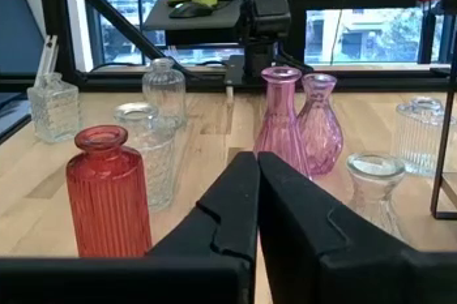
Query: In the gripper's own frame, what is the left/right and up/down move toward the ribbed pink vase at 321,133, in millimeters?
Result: 101 millimeters right; 147 millimeters down.
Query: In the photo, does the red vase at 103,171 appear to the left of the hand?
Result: Yes.
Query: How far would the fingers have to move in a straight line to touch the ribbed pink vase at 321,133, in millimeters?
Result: 374 millimeters.
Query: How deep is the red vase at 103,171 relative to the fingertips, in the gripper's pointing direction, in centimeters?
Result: 14.3 centimeters.
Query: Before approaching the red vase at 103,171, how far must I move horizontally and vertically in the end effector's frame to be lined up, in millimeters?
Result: 86 millimeters left; 86 millimeters down.
